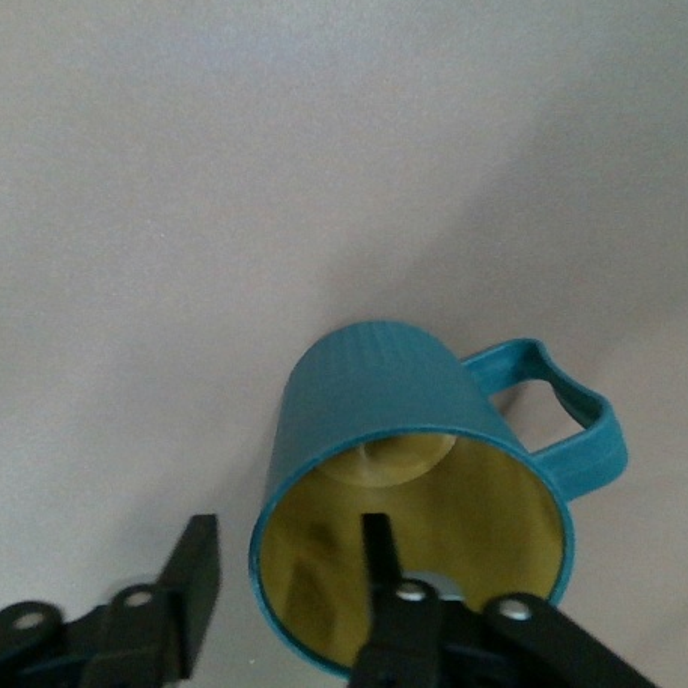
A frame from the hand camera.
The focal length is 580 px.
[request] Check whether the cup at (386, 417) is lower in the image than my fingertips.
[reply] No.
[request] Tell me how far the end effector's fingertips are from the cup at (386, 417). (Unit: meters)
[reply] 0.050 m.
